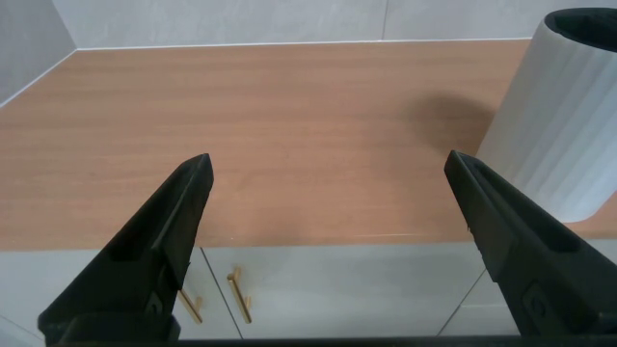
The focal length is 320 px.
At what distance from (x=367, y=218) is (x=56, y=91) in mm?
671

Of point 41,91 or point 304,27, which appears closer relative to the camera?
point 41,91

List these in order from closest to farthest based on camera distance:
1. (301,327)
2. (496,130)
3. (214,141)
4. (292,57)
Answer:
(496,130) < (214,141) < (301,327) < (292,57)

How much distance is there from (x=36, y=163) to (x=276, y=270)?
39.4 centimetres

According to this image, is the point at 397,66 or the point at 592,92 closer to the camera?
the point at 592,92

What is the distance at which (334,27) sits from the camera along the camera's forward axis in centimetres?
78.1

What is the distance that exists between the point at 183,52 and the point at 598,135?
2.616ft

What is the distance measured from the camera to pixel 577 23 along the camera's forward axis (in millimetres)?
318

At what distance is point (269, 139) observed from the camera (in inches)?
19.70

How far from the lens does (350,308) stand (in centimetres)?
54.6

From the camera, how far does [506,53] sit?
76.0 cm

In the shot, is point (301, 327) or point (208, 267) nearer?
point (208, 267)

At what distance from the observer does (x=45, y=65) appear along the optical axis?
27.49 inches

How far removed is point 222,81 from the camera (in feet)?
2.137

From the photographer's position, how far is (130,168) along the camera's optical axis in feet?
1.477

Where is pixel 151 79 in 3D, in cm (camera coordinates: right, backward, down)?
(-33.4, -65.8, -20.8)

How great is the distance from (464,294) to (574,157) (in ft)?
0.960

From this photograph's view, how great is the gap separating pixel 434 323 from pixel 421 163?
365 mm

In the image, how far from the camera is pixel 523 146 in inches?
14.05

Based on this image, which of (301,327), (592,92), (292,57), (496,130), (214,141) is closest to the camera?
(592,92)

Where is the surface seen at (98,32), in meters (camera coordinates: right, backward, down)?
(-0.523, -0.764, -0.361)

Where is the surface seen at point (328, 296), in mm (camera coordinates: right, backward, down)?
(30, -500, 190)

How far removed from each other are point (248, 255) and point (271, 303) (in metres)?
0.161
